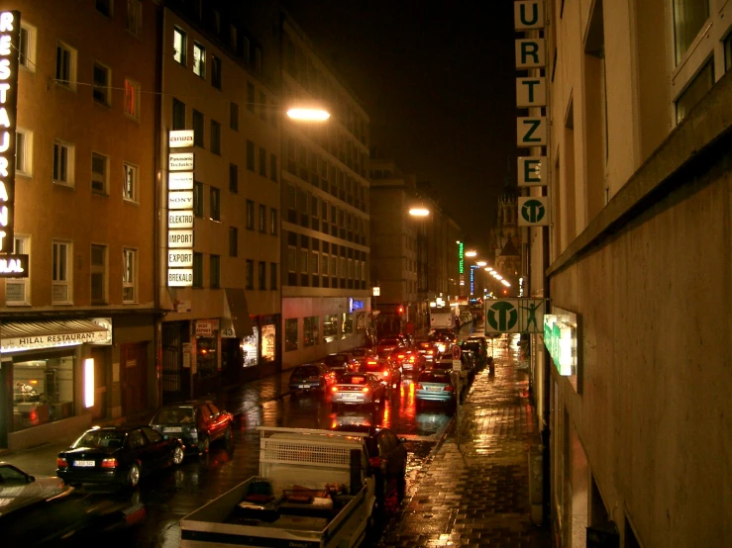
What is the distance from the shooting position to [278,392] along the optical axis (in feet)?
112

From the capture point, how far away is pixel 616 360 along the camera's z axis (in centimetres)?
489

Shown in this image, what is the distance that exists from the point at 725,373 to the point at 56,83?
23.3 meters

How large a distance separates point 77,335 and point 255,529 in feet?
53.2

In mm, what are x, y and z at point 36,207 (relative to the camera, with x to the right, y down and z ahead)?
(-9933, -2014, 21266)

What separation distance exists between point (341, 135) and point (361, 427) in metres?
44.2

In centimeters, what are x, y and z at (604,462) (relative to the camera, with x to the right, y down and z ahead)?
(185, 146, 547)

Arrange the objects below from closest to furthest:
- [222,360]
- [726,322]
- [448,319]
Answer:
[726,322], [222,360], [448,319]

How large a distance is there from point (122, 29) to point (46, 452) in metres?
15.4

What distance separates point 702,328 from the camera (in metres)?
2.72

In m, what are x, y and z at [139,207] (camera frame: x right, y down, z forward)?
(-8.65, -2.55, 26.92)

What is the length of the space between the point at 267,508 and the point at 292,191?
119 ft

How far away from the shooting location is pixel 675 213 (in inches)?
122

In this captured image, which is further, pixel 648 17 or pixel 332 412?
pixel 332 412

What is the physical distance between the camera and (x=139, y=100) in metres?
27.1

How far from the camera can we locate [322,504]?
34.6 feet

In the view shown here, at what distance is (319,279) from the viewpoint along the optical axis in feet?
167

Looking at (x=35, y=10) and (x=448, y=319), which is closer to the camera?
(x=35, y=10)

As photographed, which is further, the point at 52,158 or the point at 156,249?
the point at 156,249

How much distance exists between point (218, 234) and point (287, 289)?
10.7 meters

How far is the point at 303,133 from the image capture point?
47.1 meters

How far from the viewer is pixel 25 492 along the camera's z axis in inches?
399

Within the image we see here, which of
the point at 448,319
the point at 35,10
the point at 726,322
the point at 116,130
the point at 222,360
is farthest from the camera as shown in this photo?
the point at 448,319
